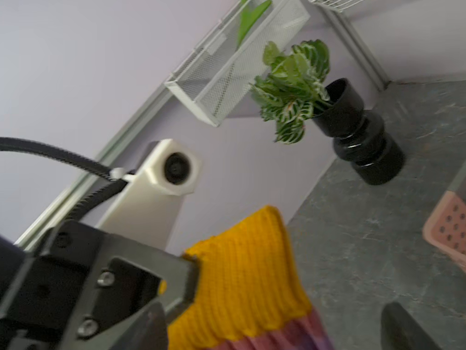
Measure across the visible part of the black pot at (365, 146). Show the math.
Actual size ≈ 9.6 cm
Edges: (336, 153), (378, 115)
Apparent size = √((378 - 336)² + (153 - 115)²) = 57 px
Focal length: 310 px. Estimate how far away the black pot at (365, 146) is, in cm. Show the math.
Distance = focal length × actual size / apparent size = 310 × 9.6 / 57 = 52.2 cm
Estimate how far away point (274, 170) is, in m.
0.722
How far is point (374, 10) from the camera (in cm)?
68.1
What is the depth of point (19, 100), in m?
0.533
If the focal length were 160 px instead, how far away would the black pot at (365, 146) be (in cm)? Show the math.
Distance = focal length × actual size / apparent size = 160 × 9.6 / 57 = 26.9 cm
